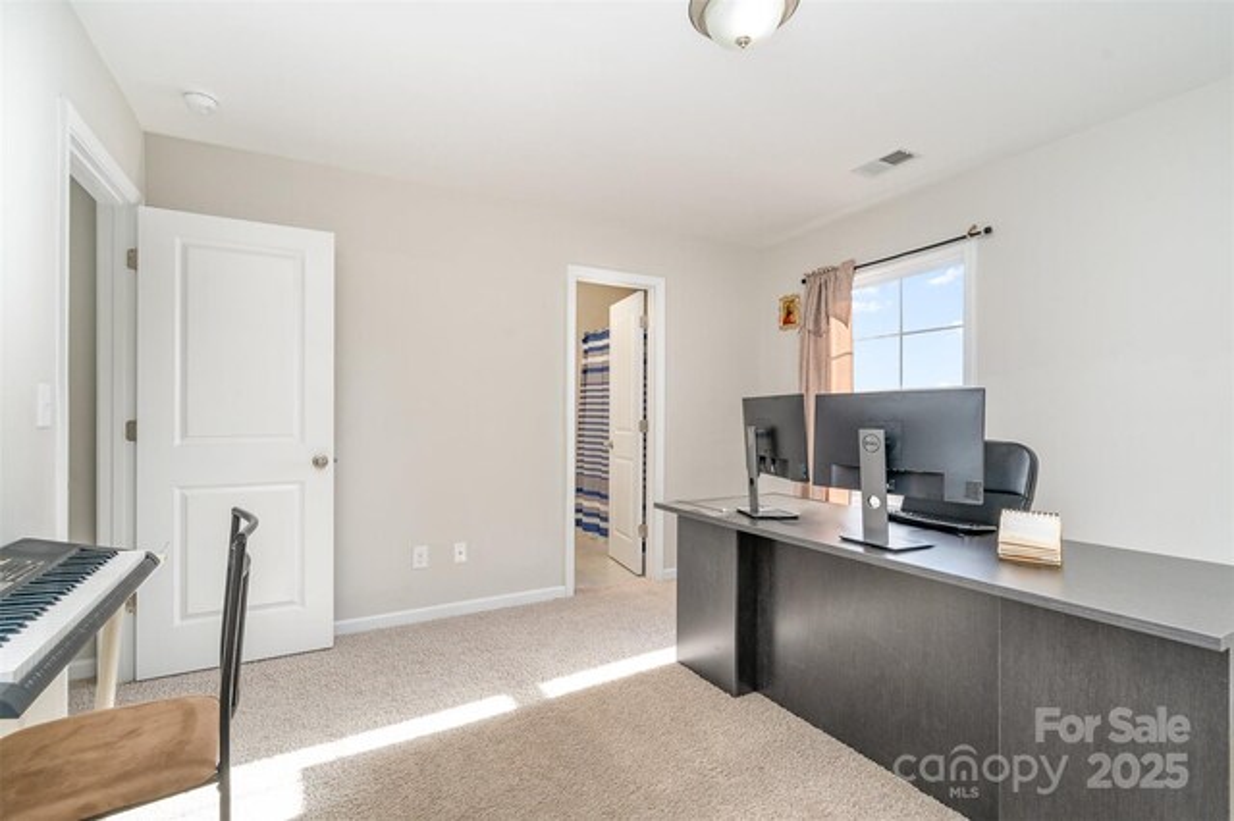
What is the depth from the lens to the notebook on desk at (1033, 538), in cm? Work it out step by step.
Edges: (996, 538), (1062, 538)
Actual span across the view ≈ 18.9 cm
Span in pixels = 1062 − 996 = 66 px
Focal length ≈ 590 px
Depth = focal length × actual span ÷ span in pixels = 590 × 18.9 ÷ 66 = 169.0 cm
